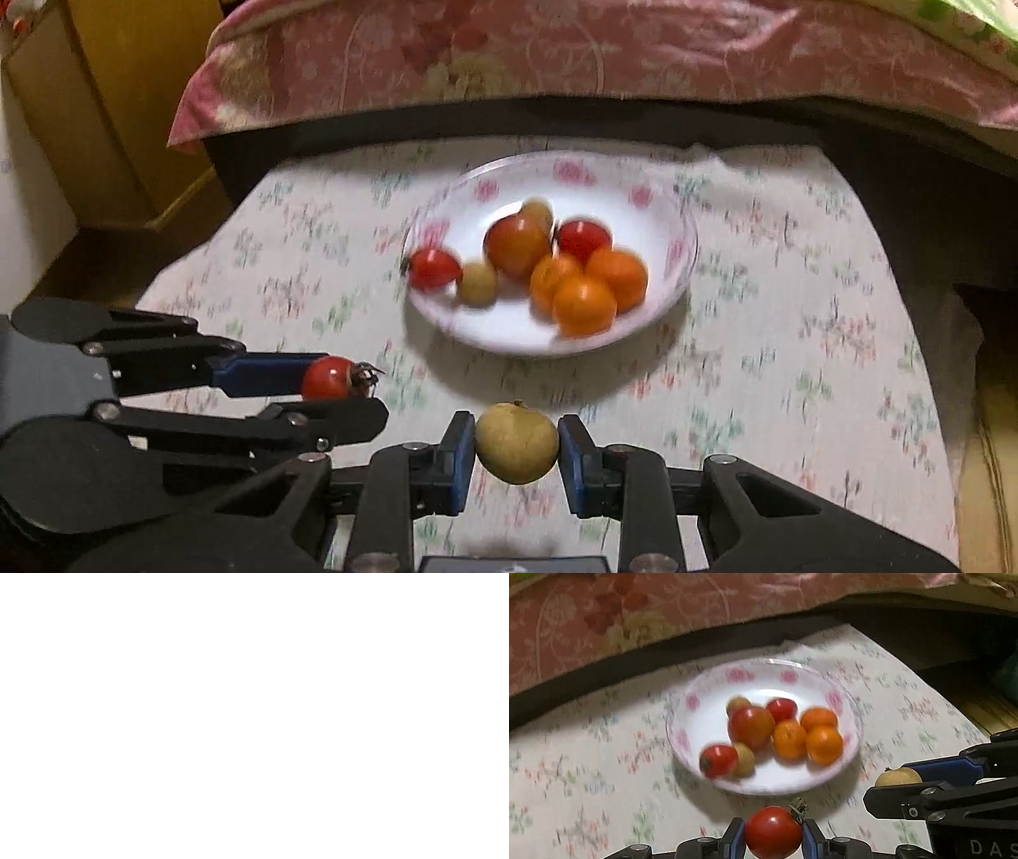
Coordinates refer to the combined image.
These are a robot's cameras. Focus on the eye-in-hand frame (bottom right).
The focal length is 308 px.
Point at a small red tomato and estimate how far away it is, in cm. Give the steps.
Pixel: (774, 833)
Edges: (755, 812), (789, 855)
Size in pixels = √((789 - 755)² + (855 - 812)²) = 55 px
Actual size ≈ 2.6 cm
Distance from the camera = focal length · actual size / size in pixels = 308 · 2.6 / 55 = 14.6 cm
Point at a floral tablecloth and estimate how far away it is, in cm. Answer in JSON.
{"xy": [571, 789], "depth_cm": 24.1}
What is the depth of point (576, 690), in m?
0.313
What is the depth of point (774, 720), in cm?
28.4
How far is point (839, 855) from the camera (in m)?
0.105
